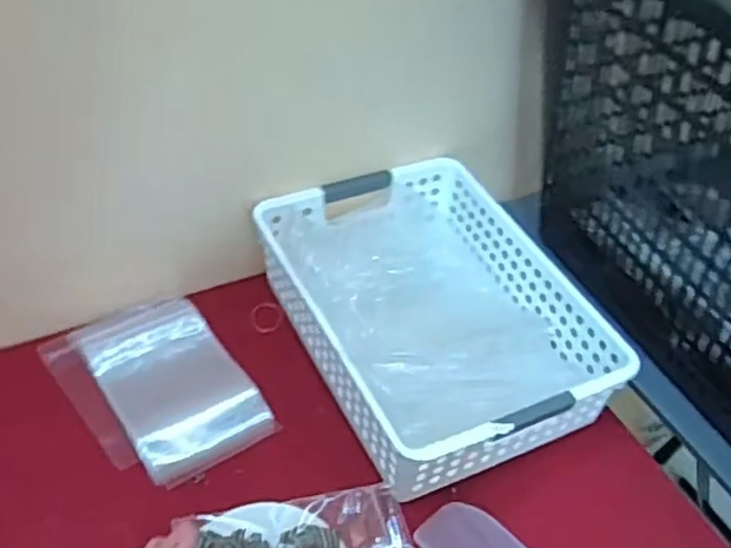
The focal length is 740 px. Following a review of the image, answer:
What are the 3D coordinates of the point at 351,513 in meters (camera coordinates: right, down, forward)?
(-0.009, 0.163, 0.484)

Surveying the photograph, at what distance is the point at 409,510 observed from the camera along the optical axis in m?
0.545

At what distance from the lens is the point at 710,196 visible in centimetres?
49.5

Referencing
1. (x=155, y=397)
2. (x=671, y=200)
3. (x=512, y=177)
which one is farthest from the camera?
(x=512, y=177)

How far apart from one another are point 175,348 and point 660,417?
41.6cm

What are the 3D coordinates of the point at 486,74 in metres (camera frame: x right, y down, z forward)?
(0.118, -0.189, 0.743)

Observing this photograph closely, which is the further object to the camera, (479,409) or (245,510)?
(479,409)

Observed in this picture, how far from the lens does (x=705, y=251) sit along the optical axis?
1.671ft

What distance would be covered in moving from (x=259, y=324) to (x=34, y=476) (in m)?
0.222

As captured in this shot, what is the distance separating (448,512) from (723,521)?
0.232 meters

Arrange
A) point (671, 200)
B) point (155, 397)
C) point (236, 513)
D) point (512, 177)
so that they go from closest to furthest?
point (236, 513) < point (671, 200) < point (155, 397) < point (512, 177)

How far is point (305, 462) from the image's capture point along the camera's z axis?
0.560 metres

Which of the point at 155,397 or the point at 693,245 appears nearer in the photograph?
the point at 693,245

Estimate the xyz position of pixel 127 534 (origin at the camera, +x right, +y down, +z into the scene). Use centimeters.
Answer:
(-16.8, 18.5, 50.8)

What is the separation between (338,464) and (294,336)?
14.3 cm

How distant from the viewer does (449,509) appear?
51.4 centimetres

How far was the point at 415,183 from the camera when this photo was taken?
731 millimetres

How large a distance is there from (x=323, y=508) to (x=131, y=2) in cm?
54.0

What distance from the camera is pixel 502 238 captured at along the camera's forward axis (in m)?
0.681

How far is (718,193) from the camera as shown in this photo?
19.17 inches

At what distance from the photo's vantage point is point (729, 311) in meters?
0.509

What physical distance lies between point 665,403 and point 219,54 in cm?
54.6
